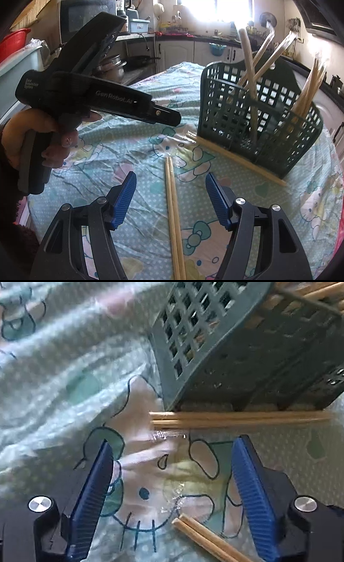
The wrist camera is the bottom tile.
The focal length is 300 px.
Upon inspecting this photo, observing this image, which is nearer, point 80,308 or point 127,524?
point 127,524

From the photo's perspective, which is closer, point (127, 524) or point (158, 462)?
point (127, 524)

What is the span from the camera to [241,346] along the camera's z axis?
14.9cm

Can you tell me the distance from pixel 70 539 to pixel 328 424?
0.27m

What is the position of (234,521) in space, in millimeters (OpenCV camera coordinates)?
(39, 63, 179)

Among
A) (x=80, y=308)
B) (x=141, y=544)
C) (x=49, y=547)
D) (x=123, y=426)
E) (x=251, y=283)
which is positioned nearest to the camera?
(x=49, y=547)

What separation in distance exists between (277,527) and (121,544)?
94mm

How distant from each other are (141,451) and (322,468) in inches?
6.37

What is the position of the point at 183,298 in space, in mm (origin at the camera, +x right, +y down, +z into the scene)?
(7, -74, 173)

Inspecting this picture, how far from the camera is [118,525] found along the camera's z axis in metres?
0.15

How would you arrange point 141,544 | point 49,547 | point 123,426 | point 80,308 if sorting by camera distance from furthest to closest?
1. point 80,308
2. point 123,426
3. point 141,544
4. point 49,547

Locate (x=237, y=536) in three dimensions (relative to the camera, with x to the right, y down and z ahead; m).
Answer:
(0.040, 0.071, 0.176)

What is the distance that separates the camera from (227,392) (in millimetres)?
197

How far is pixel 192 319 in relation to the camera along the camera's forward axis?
0.17m

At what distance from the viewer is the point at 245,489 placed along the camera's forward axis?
0.11m

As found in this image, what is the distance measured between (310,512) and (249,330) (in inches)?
3.67

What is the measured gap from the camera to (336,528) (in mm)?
68

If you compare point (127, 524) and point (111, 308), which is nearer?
point (127, 524)

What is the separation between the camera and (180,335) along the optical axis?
0.18m

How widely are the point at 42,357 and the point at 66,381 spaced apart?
2.1 cm

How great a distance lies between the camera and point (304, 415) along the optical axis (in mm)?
251

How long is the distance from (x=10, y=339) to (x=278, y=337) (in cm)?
15.4

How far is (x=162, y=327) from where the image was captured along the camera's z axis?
200mm
